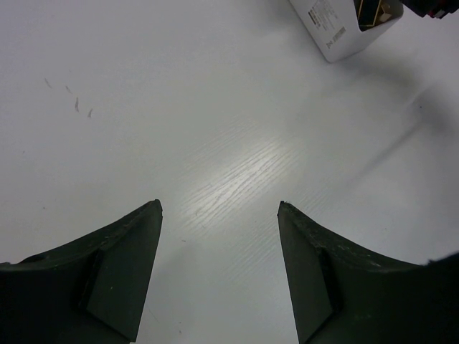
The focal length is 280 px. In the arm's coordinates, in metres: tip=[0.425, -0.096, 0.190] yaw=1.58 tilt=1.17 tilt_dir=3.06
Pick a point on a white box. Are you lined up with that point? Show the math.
White box: at (330, 21)
Going straight down, the gripper lands at: (192, 233)
Gap right in the image: about 0.182 m
Gap up in the image: about 0.287 m
Image right, in the arm's axes = (cos(yaw), sin(yaw)) = (cos(1.58), sin(1.58)) = (-0.009, 1.000)
Image up, in the arm's axes = (-sin(yaw), cos(yaw)) = (-1.000, -0.009)
Move = gap right * image right + gap up * image up = 0.182 * (-0.009, 1.000) + 0.287 * (-1.000, -0.009) = (-0.289, 0.179) m
Goal = tip + move = (0.425, -0.096) + (-0.289, 0.179) = (0.136, 0.083) m
Distance to move = sqrt((-0.289)^2 + 0.179^2) = 0.340 m
Lined up (within 0.02 m)? 0.340 >= 0.02, so no
